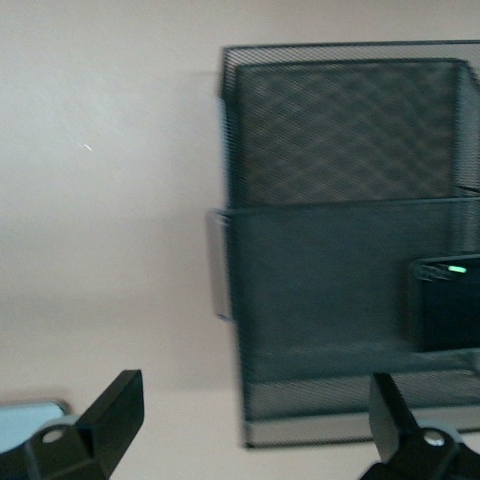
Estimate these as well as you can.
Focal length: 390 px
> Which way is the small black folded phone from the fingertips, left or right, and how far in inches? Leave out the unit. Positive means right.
5.9
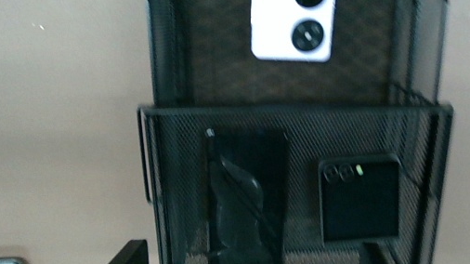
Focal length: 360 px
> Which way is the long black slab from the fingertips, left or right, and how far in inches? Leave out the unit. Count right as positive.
-0.7
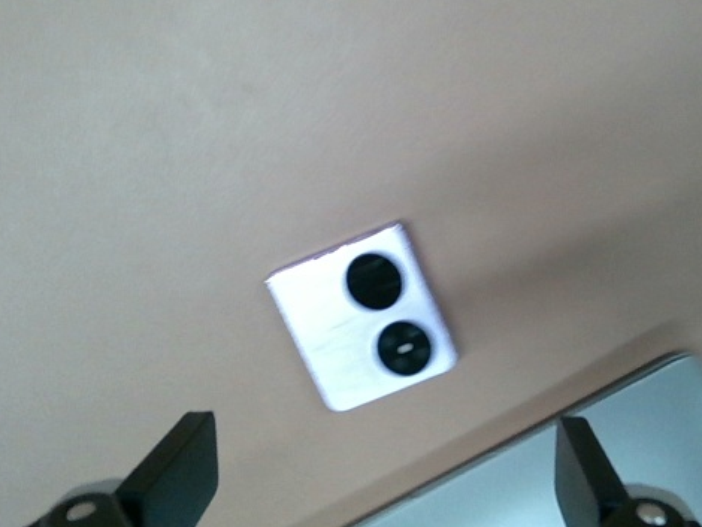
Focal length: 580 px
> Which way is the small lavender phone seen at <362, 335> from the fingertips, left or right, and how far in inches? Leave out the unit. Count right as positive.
-1.0
